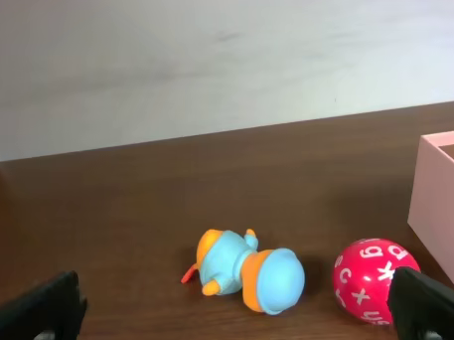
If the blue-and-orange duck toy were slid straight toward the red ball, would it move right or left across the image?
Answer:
Right
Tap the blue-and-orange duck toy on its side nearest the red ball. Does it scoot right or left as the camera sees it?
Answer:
Left
